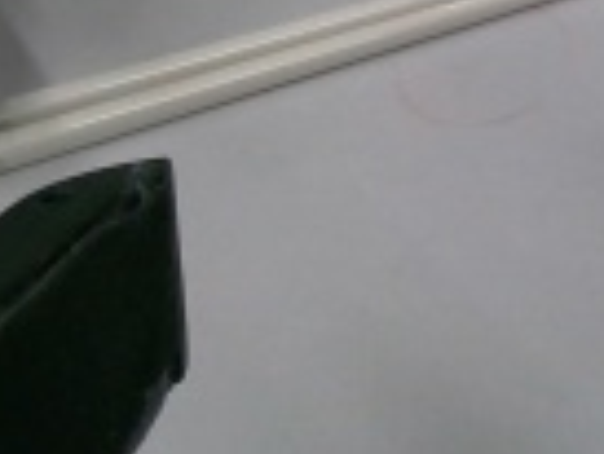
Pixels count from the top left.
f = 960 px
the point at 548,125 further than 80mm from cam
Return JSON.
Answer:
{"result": true}
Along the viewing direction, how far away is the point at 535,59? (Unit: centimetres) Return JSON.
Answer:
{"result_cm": 20.3}
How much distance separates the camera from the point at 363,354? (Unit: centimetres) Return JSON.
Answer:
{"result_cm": 17.7}
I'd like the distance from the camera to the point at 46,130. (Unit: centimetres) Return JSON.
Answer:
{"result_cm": 24.0}
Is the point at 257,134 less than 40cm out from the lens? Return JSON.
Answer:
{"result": true}
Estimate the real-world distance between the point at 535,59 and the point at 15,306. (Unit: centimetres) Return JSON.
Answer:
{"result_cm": 15.7}
